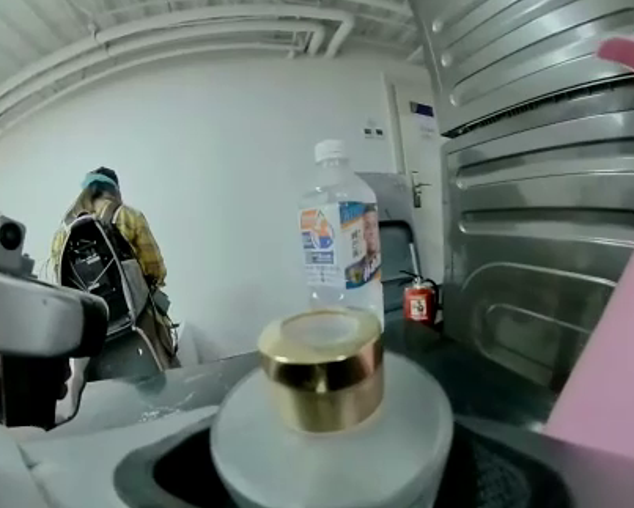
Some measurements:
Seen from the camera, point (x=381, y=216) lies at a depth of 1.85 metres.
As the crow flies, point (x=148, y=172) to point (x=438, y=173) is 2.51 metres.
Looking through the camera, point (x=282, y=167) is about 1.85 metres away.
The camera is separated from point (x=202, y=98) by 1.68 metres.
Point (x=438, y=173) sits 2.16 metres from the camera.
